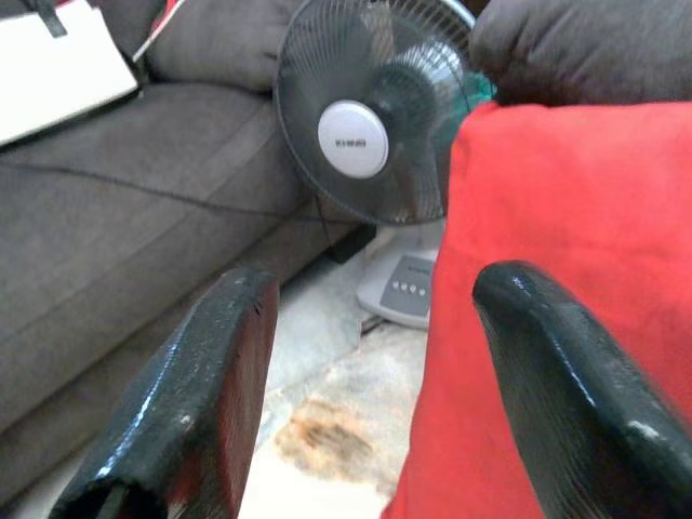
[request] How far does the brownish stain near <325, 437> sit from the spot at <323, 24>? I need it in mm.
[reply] 614 mm
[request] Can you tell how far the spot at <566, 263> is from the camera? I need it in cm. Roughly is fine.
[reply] 29 cm
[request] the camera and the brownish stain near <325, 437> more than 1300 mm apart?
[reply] no
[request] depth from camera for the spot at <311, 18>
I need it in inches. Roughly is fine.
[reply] 22 in
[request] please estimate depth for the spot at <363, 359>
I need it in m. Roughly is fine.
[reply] 0.81 m
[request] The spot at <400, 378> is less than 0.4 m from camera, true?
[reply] no
